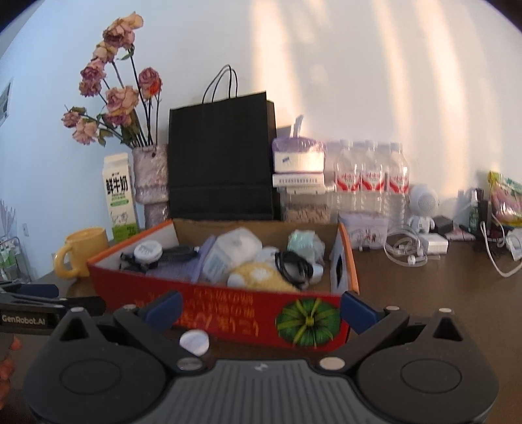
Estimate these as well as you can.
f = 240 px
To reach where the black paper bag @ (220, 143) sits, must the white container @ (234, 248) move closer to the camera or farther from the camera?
Farther.
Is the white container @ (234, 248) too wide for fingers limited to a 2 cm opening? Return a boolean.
True
